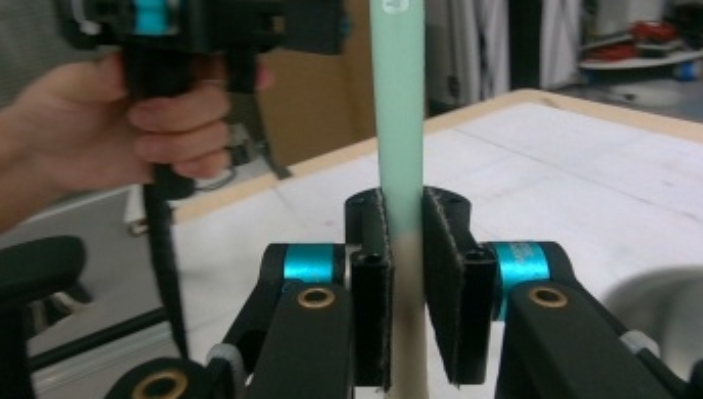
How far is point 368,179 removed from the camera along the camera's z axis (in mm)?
506

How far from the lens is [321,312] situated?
0.215 ft

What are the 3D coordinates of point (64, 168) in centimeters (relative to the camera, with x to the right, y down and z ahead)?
(-17.6, -1.9, 27.4)

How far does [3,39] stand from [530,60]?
8.036 feet

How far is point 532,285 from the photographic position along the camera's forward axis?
0.070 metres

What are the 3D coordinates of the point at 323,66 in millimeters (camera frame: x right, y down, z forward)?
(-120, -583, 1970)

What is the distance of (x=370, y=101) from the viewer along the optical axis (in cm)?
210.1

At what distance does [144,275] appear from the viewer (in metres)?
1.700

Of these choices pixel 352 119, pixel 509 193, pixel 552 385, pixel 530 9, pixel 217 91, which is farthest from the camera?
pixel 352 119

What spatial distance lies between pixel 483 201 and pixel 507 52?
1180 mm

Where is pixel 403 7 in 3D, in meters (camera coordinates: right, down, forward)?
(0.010, -0.038, 0.089)

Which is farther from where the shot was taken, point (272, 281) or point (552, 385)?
point (272, 281)

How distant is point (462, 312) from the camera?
7.4cm

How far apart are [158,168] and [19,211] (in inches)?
4.17

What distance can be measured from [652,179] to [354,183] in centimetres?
29.0

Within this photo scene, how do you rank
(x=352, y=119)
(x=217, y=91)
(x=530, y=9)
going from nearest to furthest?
(x=217, y=91)
(x=530, y=9)
(x=352, y=119)

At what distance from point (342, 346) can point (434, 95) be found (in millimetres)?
2622

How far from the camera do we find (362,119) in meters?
2.123

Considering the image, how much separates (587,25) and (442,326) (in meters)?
3.768

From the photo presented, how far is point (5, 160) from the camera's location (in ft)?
0.875

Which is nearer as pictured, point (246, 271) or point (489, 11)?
point (246, 271)

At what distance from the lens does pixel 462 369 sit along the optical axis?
7.5cm

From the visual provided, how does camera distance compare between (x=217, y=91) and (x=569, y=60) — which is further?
(x=569, y=60)
